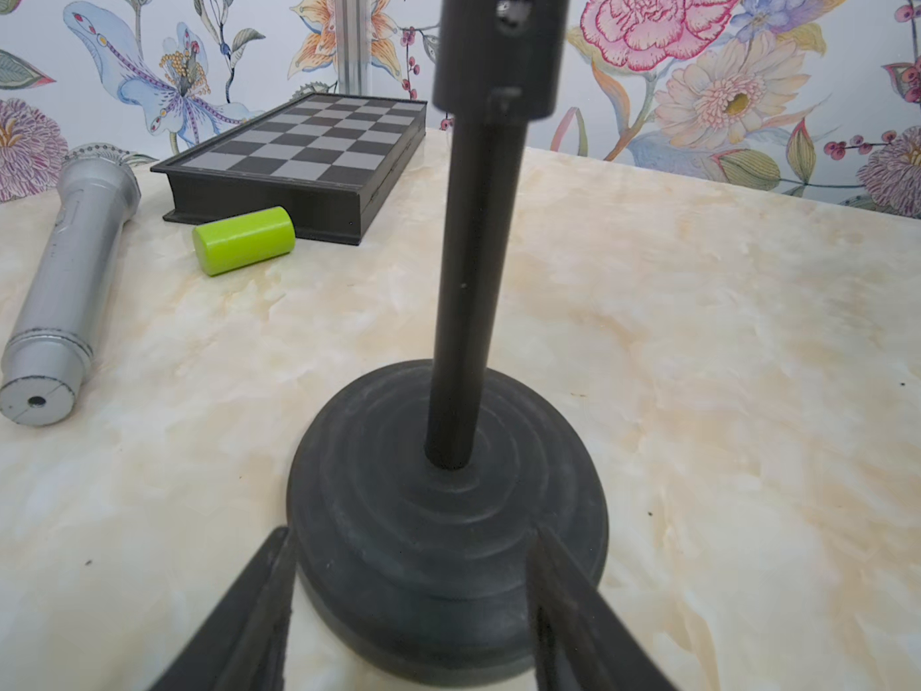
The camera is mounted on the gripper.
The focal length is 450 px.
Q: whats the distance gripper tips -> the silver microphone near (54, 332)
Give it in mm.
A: Approximately 185 mm.
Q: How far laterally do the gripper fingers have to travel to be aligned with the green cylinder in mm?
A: 109 mm left.
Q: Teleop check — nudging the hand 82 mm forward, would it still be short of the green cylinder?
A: Yep.
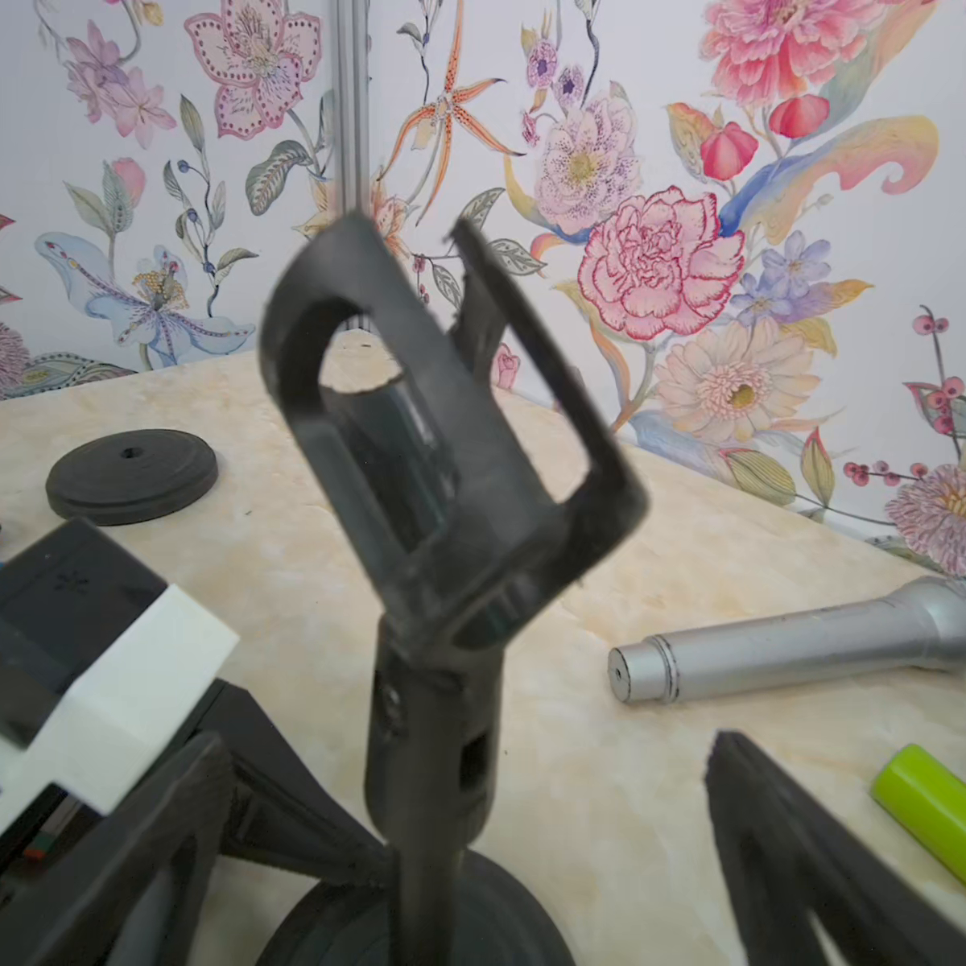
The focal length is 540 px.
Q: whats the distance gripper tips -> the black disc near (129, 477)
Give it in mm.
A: Approximately 387 mm.
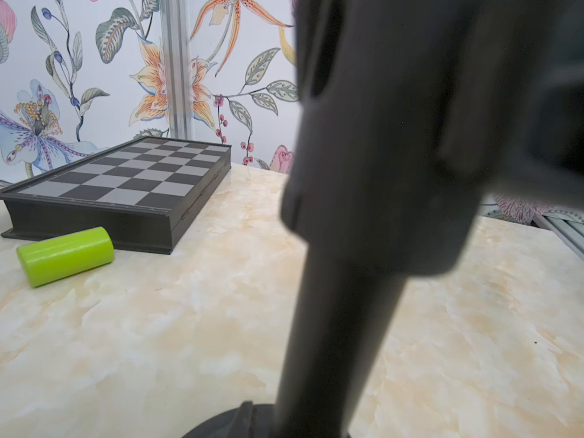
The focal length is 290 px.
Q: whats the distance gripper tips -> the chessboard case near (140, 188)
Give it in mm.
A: Approximately 287 mm.
